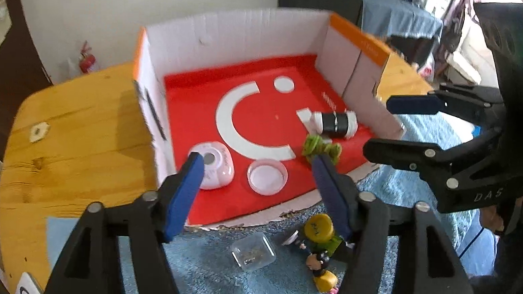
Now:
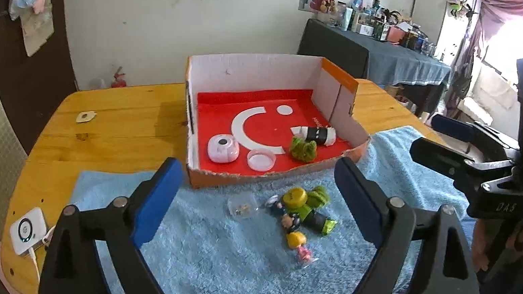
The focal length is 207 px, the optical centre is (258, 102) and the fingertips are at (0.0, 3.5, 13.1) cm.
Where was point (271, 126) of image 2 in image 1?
[271, 113]
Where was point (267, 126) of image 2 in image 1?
[265, 113]
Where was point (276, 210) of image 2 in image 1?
[298, 251]
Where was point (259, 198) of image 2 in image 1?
[272, 238]
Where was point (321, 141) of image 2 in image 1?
[340, 133]
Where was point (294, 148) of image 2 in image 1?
[310, 153]
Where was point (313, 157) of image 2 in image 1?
[336, 162]
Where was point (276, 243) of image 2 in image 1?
[303, 290]
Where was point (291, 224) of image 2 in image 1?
[319, 267]
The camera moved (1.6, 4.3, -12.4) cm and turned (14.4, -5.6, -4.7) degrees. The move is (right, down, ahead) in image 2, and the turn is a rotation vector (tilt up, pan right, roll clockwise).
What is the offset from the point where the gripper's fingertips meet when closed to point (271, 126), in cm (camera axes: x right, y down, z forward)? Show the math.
In image 1: (271, 113)
Lens distortion: small
Without the rotation = (271, 113) rotated by (-14.4, 5.6, 4.7) degrees = (289, 169)
Shift in y = 169 - 126 = 43 px
Pixels from centre = 169 - 102 = 67 px
Depth = (focal length * move down - pixels from centre * move ahead) / shift = (207 * 4.3 - 67 * (-12.4)) / 43 = (890.1 - (-830.8)) / 43 = 1720.9 / 43 = 40.0 cm
Right of the camera ~ 2.7 cm
Down from the camera ~ 4.8 cm
Offset = (right, down, depth) - fingertips = (2.7, 4.8, 40.0) - (0.0, 3.5, 13.1) = (2.7, 1.3, 26.9) cm
Between the fingers? no
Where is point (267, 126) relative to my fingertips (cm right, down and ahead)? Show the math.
In image 1: (265, 113)
Lens distortion: small
Without the rotation = (265, 113) rotated by (-14.4, 5.6, 4.7) degrees = (283, 169)
Shift in y = 169 - 126 = 43 px
Pixels from centre = 169 - 102 = 67 px
Depth = (focal length * move down - pixels from centre * move ahead) / shift = (207 * 4.3 - 67 * (-12.4)) / 43 = (890.1 - (-830.8)) / 43 = 1720.9 / 43 = 40.0 cm
Right of the camera ~ 1.9 cm
Down from the camera ~ 4.7 cm
Offset = (right, down, depth) - fingertips = (1.9, 4.7, 40.0) - (0.0, 3.5, 13.1) = (1.9, 1.2, 26.9) cm
Between the fingers? no
